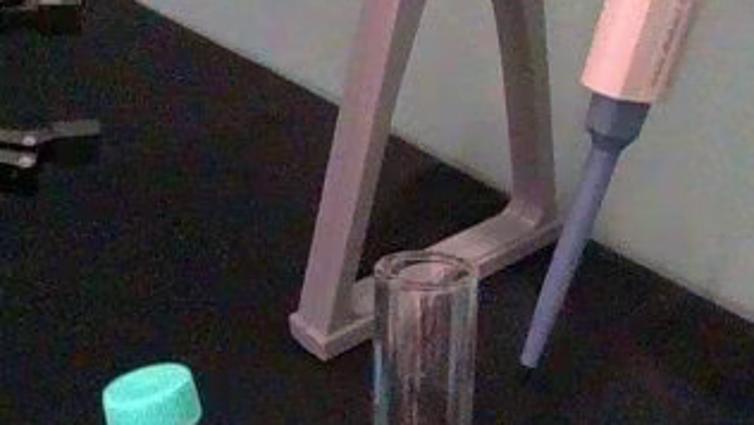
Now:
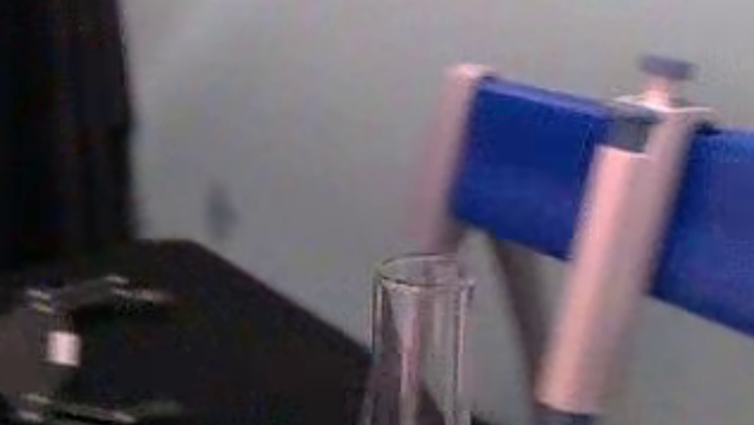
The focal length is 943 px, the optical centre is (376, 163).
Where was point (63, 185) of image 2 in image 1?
out of view
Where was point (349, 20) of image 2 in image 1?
out of view
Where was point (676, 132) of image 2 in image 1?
out of view
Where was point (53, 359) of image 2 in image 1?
out of view
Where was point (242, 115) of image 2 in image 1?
out of view
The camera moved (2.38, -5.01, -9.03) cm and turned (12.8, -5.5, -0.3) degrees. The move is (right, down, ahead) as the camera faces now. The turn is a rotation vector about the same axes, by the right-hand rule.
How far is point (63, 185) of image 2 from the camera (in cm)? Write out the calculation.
Same point in image 1: out of view, so can't triangulate
Depth by eye ≈ 104.9 cm
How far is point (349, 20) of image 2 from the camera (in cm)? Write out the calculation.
Same point in image 1: out of view, so can't triangulate
Depth by eye ≈ 70.2 cm
